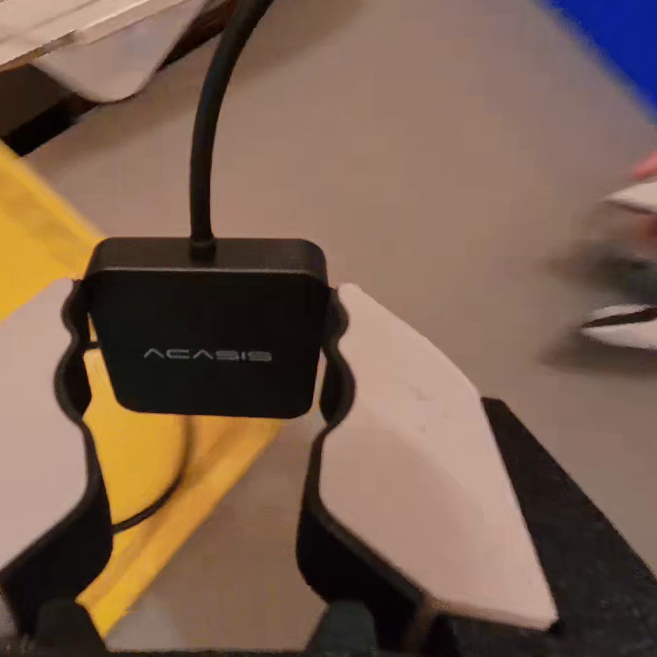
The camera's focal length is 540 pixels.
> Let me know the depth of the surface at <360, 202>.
0.443 m.
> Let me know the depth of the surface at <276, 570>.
0.376 m.
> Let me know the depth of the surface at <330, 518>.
0.072 m.
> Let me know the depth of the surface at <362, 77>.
0.461 m.
